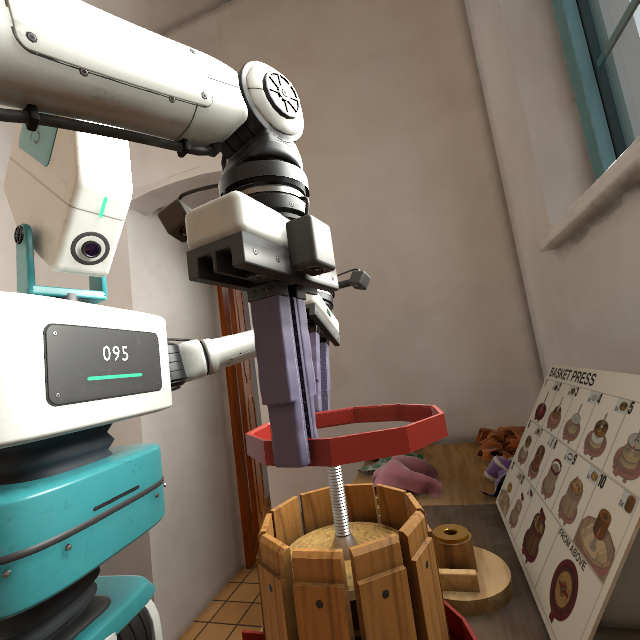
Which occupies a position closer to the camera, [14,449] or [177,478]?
[14,449]

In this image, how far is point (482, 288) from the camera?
132.3 centimetres

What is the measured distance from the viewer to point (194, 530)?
1.95 m

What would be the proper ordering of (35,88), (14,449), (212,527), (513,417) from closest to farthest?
(35,88)
(14,449)
(513,417)
(212,527)

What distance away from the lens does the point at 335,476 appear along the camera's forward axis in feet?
1.19

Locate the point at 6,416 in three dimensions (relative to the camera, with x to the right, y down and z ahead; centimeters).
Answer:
(-31.7, 9.8, 36.6)

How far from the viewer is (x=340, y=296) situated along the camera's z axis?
148.2cm

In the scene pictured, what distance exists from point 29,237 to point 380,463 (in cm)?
99.3

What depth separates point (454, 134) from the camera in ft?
4.58

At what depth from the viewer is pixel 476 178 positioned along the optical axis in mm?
1359

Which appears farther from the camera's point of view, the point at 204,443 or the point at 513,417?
the point at 204,443

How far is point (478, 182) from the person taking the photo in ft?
4.45

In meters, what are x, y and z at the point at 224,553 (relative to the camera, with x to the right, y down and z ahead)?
(-0.569, 1.391, 2.155)

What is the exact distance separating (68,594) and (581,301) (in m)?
1.08

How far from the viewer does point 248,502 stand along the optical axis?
92.54 inches

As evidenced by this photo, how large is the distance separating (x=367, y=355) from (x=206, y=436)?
1.28 metres

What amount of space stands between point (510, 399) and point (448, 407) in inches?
8.24

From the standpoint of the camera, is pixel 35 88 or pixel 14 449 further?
pixel 14 449

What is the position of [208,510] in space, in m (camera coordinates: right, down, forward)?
(-0.642, 1.097, 2.084)

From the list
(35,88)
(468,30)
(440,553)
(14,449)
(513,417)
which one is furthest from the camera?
(468,30)

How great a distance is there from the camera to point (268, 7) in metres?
1.70

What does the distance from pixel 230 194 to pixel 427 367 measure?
125.6 cm

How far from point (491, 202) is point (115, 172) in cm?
126.6
